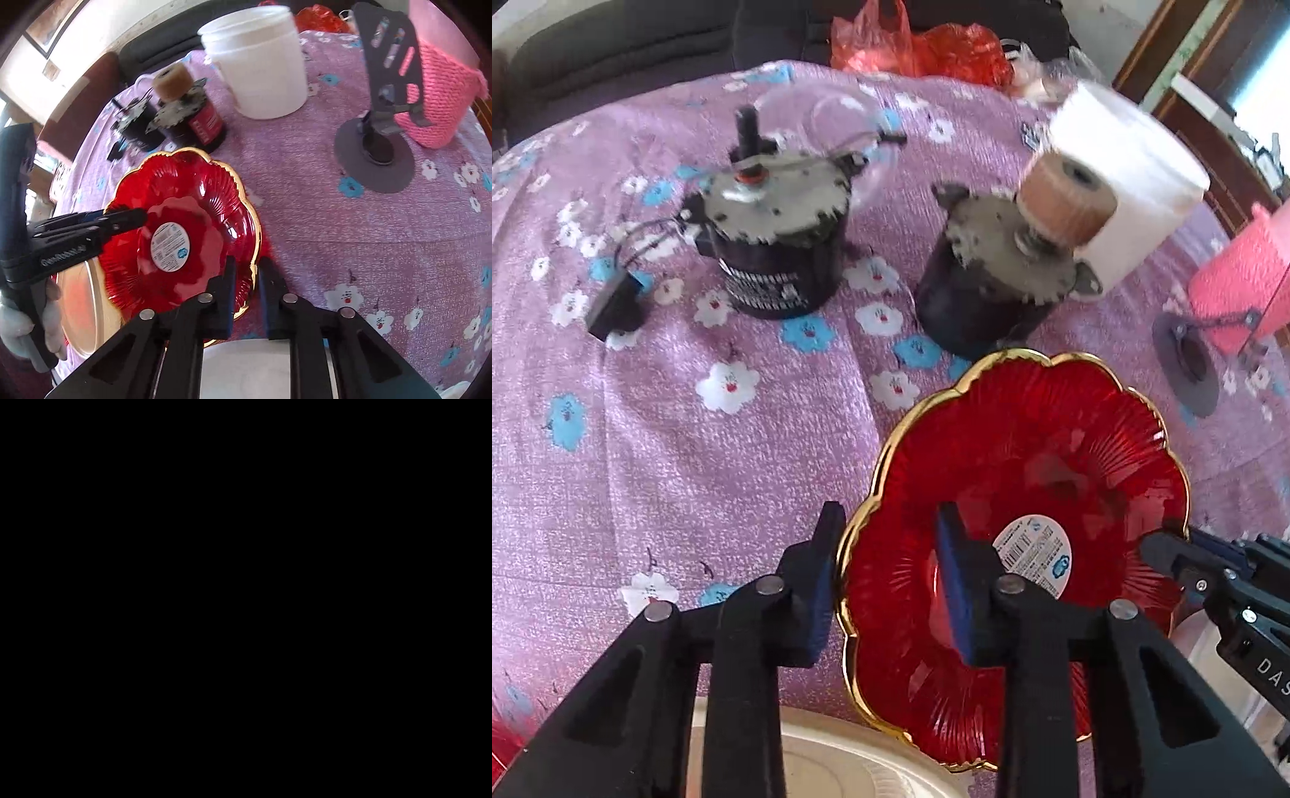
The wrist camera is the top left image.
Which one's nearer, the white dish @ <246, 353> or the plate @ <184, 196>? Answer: The closer one is the white dish.
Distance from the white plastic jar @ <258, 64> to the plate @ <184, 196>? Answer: Somewhere around 130 millimetres.
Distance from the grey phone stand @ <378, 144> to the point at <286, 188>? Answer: Best guess: 97 millimetres.
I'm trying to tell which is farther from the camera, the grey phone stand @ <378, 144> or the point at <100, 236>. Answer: Looks like the grey phone stand @ <378, 144>.
